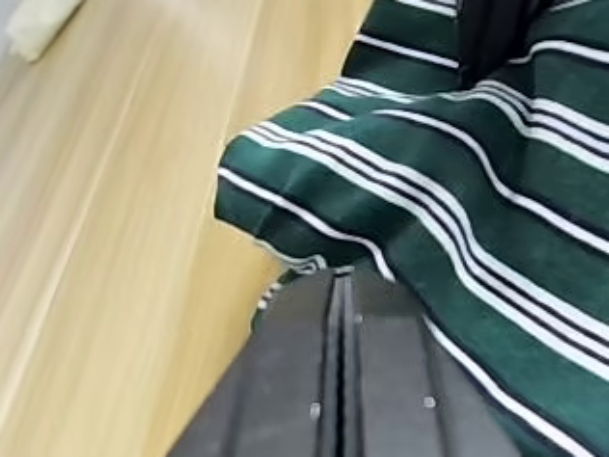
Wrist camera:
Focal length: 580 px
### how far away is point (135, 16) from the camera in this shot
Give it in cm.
Approximately 47.7 centimetres.

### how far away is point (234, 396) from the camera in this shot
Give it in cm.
Approximately 6.8 centimetres.

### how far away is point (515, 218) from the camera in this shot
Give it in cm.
Approximately 13.9 centimetres.

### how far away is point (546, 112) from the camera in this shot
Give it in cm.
Approximately 14.6 centimetres.

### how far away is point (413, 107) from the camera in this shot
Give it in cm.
Approximately 16.6 centimetres.

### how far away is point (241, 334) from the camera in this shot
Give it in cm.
Approximately 20.1 centimetres.

